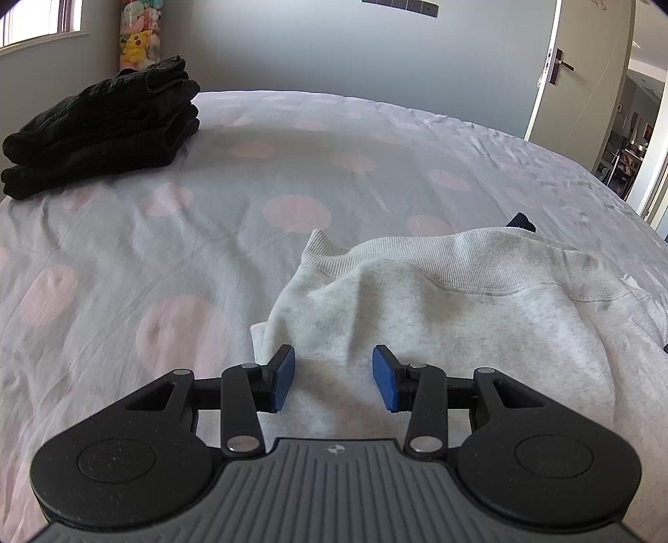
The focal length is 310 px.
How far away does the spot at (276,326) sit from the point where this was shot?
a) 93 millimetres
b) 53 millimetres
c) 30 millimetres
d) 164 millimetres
d
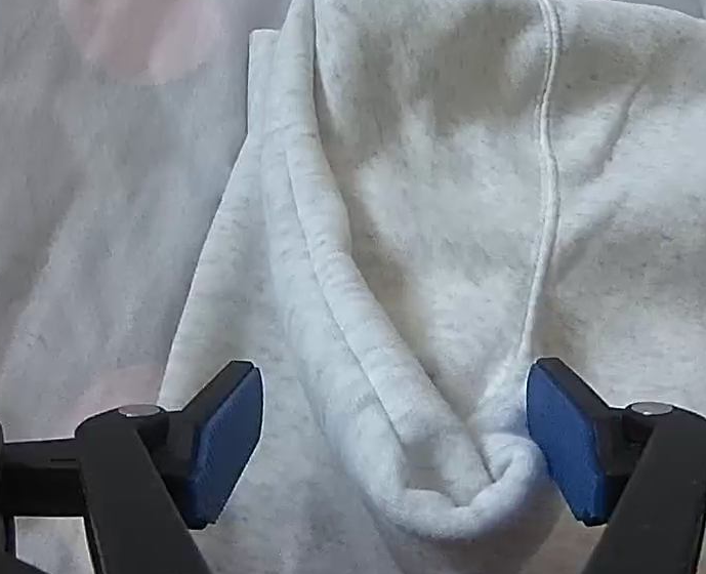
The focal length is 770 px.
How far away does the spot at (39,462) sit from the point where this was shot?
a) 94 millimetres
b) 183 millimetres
a
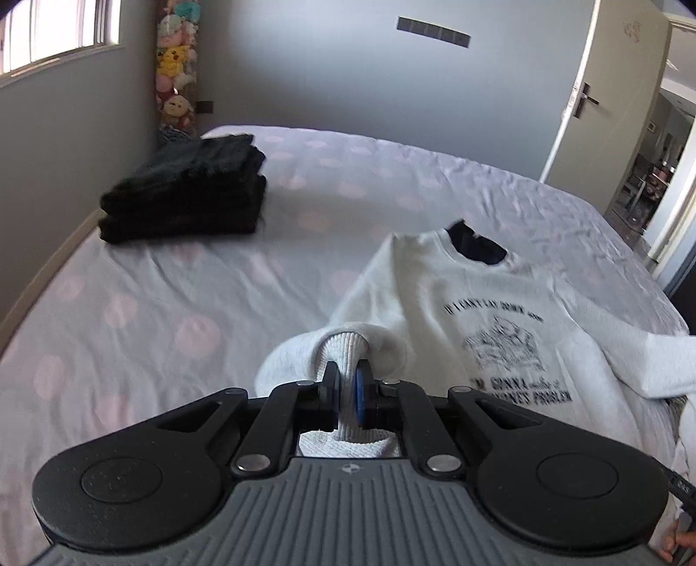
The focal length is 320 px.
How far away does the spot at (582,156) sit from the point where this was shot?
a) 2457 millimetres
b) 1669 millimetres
b
